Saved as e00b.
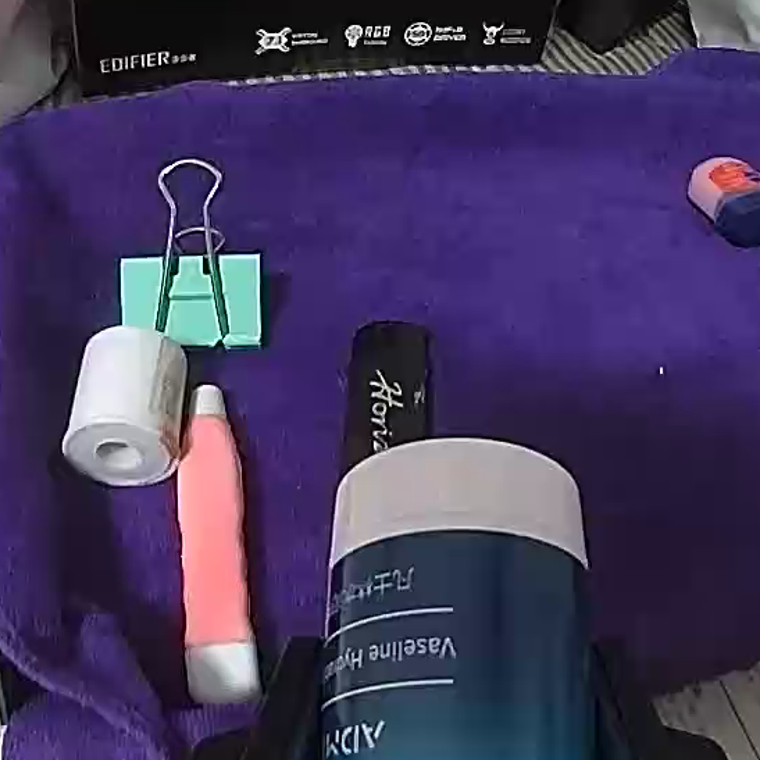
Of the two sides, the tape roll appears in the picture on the left.
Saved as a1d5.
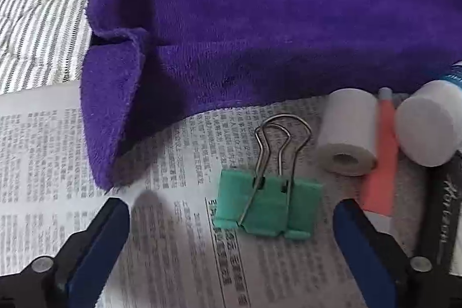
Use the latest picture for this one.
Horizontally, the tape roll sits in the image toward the right.
